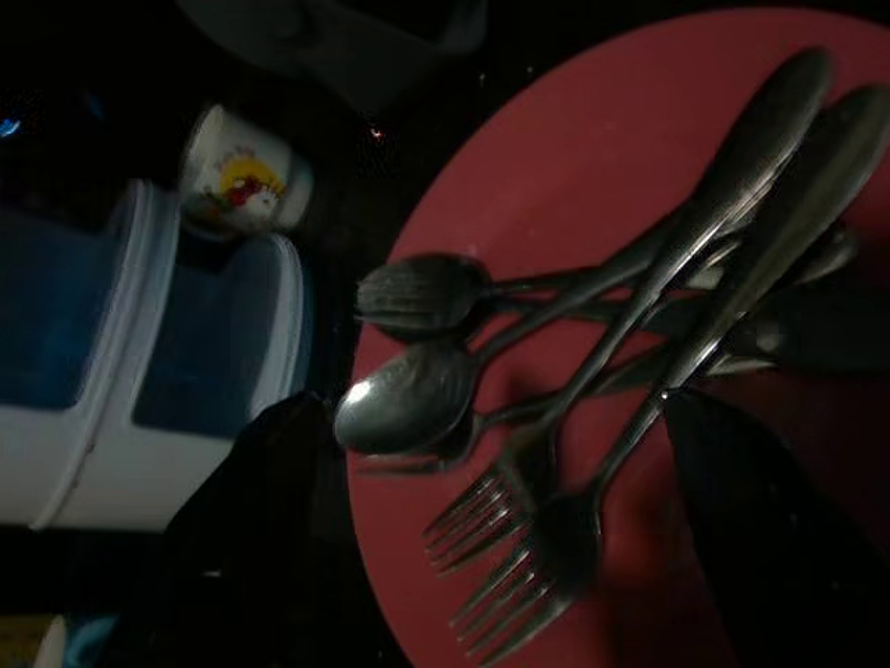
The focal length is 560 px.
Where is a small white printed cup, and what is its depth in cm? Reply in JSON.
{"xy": [242, 176], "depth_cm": 41.3}
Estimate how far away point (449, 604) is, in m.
0.18
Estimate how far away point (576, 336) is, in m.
0.18
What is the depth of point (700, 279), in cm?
15.3
